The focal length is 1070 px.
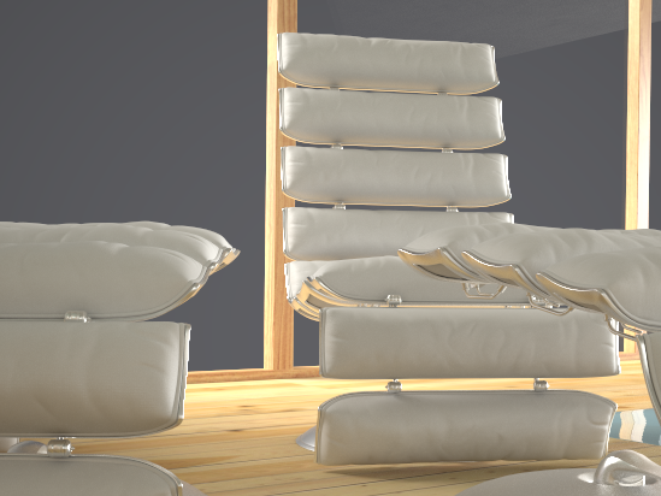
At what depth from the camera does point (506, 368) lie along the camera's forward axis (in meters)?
1.91

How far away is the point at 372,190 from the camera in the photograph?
257 centimetres

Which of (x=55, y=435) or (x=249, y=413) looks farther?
(x=249, y=413)

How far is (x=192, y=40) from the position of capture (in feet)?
11.7

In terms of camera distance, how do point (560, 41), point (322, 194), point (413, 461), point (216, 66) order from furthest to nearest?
point (560, 41) > point (216, 66) > point (322, 194) > point (413, 461)

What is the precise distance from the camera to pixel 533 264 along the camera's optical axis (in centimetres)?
131

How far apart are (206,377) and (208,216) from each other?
0.54 metres

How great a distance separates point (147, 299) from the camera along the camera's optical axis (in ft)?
4.29

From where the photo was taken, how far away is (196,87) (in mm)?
3568

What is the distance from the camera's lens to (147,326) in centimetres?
123

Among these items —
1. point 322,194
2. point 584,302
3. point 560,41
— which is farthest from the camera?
point 560,41

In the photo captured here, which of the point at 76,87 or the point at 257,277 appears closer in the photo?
the point at 76,87

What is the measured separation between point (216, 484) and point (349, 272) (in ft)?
1.48

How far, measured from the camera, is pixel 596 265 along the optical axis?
1200 millimetres

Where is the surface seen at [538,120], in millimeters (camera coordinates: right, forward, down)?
(870, 4440, -530)

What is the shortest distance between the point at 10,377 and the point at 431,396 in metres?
0.94

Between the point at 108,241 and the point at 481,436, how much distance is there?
0.80 m

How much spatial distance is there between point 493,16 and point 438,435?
275cm

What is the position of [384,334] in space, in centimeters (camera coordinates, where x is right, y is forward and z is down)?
(10, 187, 15)

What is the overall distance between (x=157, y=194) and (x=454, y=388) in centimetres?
115

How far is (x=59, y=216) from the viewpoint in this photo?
330 cm

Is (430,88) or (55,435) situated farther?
(430,88)

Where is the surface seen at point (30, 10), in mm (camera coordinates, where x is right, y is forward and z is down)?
(-893, 3268, -709)
